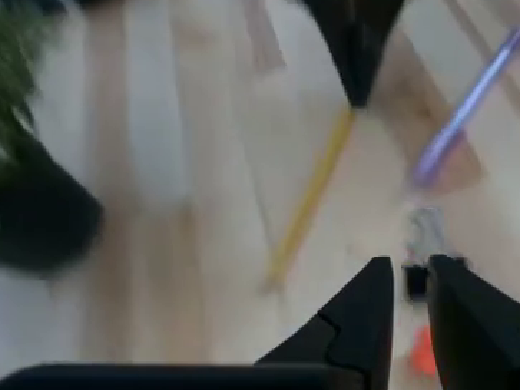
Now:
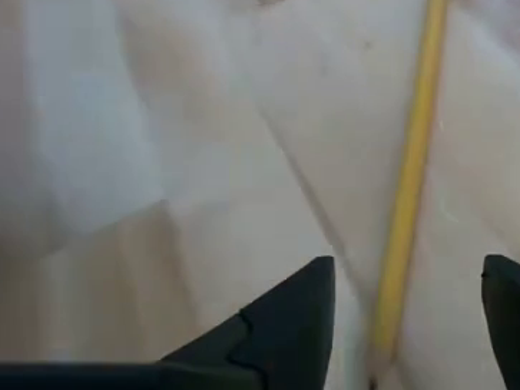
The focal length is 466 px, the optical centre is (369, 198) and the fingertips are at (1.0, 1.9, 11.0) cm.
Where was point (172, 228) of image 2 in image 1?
[193, 213]
